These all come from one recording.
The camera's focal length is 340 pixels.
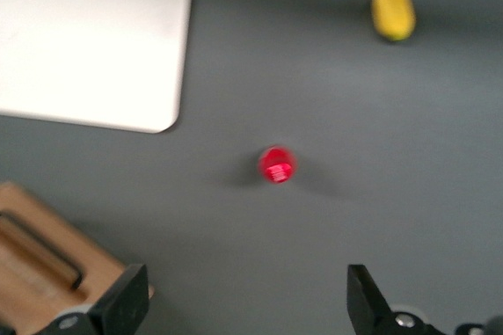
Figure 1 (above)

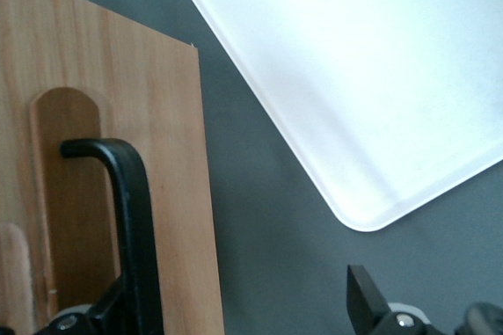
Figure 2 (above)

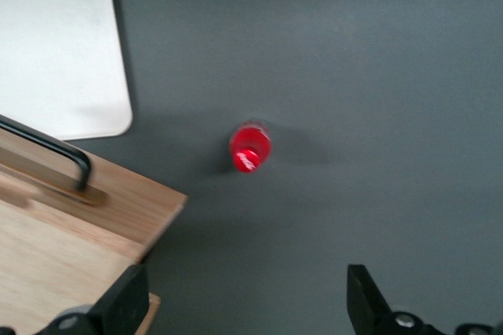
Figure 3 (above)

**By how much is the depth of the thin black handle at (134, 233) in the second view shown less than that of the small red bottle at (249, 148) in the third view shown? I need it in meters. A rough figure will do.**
0.31

